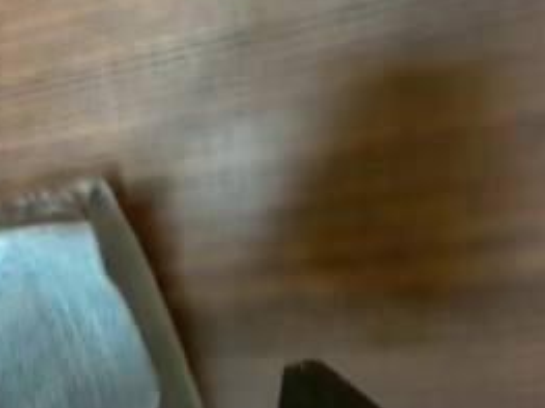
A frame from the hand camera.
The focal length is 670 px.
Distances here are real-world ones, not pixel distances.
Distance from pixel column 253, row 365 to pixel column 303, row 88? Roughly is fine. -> roughly 2 inches
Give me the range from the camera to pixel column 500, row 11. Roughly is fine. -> roughly 5 inches
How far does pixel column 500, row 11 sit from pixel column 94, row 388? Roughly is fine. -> roughly 4 inches
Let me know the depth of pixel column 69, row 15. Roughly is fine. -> roughly 5 inches
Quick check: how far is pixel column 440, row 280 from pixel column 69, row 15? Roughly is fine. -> roughly 3 inches
